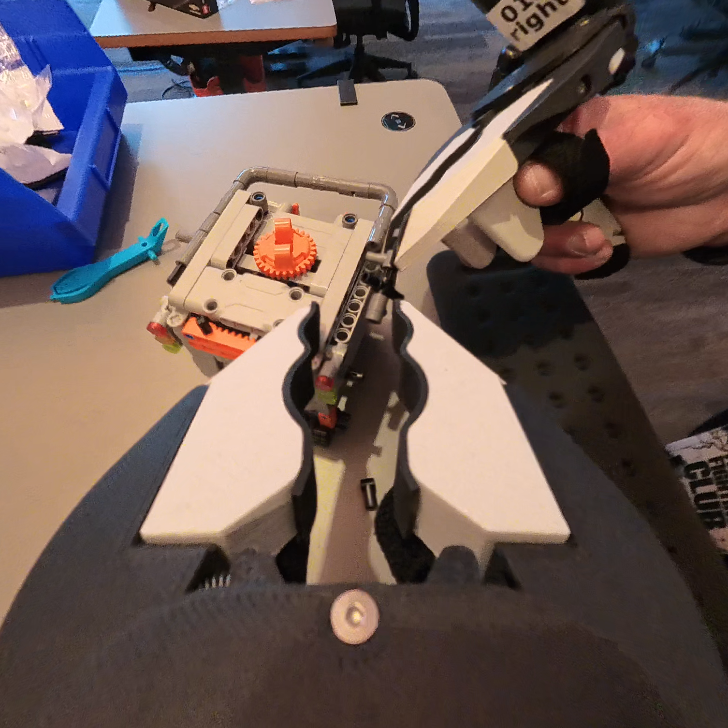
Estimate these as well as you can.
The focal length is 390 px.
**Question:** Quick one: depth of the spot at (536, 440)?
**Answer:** 8.0cm

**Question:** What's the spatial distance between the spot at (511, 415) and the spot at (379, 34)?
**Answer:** 219.7cm

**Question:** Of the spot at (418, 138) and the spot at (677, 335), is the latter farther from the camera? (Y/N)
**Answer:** Y

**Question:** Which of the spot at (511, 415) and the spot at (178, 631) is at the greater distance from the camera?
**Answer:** the spot at (511, 415)

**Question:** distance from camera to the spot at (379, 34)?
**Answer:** 168.7cm

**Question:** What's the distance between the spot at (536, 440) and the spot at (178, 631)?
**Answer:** 6.8cm

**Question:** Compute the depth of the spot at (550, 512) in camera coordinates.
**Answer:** 6.7cm

